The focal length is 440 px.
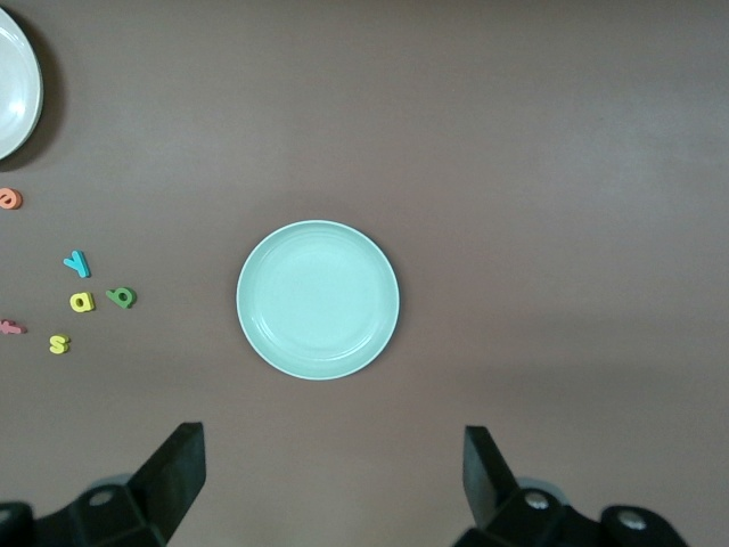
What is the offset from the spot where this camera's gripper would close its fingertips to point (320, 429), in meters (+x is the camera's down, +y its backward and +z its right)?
(0.145, -0.424, -0.052)

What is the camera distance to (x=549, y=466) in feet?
1.918

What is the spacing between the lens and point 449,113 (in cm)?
52.6

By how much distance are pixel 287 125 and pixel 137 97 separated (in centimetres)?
18.8

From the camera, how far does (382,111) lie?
52.8 cm

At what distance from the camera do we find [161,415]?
59.2 centimetres

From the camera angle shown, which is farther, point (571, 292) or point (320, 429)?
point (320, 429)

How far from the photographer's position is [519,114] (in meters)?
0.523

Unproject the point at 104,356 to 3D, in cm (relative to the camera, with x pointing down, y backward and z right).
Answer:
(10.8, -58.3, -35.1)

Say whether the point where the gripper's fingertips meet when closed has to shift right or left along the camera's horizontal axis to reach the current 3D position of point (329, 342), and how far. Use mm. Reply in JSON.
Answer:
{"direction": "left", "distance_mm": 37}

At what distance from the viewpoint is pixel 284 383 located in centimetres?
58.0

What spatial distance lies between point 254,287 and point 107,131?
26.5 centimetres

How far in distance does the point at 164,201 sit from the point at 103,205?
0.080 meters

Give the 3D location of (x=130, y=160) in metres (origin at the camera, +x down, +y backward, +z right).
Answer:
(-0.143, -0.545, -0.295)

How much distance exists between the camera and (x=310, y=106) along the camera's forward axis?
529 mm

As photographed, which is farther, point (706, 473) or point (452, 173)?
point (706, 473)

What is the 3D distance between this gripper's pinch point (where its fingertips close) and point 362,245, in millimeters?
386

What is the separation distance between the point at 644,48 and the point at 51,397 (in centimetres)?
87.0

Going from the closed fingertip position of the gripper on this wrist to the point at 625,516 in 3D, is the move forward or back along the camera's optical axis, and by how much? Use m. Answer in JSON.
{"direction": "back", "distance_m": 0.067}

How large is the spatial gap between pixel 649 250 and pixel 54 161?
2.466 ft

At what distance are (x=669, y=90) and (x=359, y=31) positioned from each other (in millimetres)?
372

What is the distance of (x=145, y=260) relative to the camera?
0.563 meters

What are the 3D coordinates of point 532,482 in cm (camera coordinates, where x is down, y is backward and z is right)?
(27.7, -58.5, 22.1)

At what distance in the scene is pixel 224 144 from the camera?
0.538m
